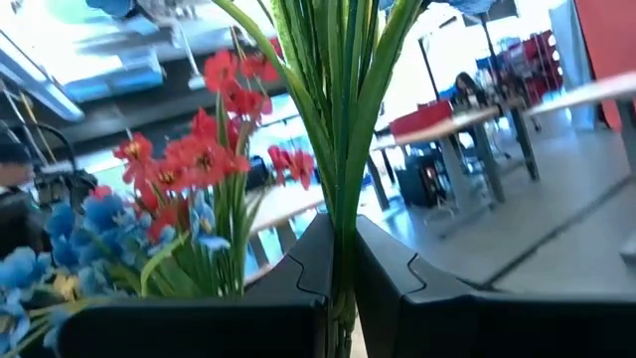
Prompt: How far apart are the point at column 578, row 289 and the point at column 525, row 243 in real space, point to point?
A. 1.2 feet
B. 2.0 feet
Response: B.

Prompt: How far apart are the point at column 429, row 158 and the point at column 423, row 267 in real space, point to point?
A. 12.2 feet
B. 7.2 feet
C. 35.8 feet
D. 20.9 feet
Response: A.

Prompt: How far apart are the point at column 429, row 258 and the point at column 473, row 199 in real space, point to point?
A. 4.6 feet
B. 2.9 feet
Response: B.

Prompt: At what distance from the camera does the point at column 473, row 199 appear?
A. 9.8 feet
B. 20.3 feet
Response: A.

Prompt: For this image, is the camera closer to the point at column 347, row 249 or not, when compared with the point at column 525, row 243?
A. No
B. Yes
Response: B.

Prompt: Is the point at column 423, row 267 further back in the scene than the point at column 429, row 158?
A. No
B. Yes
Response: A.

